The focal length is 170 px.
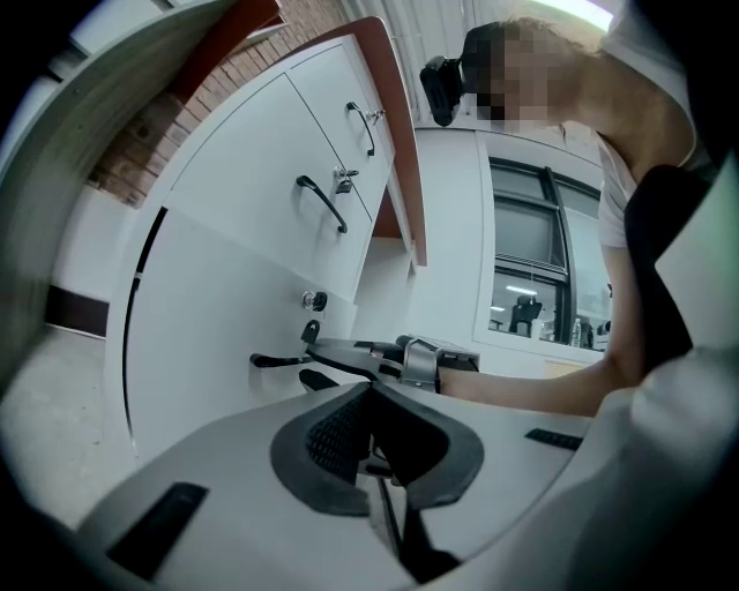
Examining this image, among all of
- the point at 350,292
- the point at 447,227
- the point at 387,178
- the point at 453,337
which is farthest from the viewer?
the point at 447,227

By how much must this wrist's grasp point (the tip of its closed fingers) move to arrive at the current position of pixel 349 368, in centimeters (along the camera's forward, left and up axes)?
(5.1, 2.4, -1.6)

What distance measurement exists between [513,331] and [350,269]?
1.60 metres

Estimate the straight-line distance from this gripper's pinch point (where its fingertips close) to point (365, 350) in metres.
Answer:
0.07

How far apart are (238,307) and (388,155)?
481 millimetres

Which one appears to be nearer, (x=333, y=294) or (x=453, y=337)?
(x=333, y=294)

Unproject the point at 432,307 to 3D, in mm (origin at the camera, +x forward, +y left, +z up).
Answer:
(1170, -459, -73)

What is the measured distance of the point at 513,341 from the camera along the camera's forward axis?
3.202 ft

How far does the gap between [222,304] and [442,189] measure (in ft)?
5.82

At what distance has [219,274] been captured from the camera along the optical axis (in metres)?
0.11

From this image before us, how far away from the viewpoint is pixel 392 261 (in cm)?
88.0

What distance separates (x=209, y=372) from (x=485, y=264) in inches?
57.62

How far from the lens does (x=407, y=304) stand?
1224 millimetres

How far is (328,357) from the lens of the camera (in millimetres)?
174

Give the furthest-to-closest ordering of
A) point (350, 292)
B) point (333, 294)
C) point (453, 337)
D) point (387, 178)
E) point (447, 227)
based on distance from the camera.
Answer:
point (447, 227)
point (453, 337)
point (387, 178)
point (350, 292)
point (333, 294)

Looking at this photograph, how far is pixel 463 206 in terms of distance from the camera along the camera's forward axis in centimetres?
127.3

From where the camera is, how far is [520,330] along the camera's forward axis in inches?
47.56

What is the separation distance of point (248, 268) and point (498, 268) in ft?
5.90

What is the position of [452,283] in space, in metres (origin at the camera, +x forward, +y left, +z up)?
(1.171, -0.611, 0.098)

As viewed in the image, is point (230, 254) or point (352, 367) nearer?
point (230, 254)

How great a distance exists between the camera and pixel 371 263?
0.92 m

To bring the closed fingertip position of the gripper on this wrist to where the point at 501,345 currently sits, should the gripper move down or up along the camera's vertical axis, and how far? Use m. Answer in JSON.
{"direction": "down", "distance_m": 0.277}

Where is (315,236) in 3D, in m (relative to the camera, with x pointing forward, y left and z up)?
(0.217, 0.066, 0.080)

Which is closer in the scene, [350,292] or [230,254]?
[230,254]

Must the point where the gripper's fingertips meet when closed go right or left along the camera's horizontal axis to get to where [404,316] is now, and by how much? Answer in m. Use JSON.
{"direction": "right", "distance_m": 0.262}

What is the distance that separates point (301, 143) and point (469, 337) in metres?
1.27

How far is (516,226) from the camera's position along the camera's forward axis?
141.8 cm
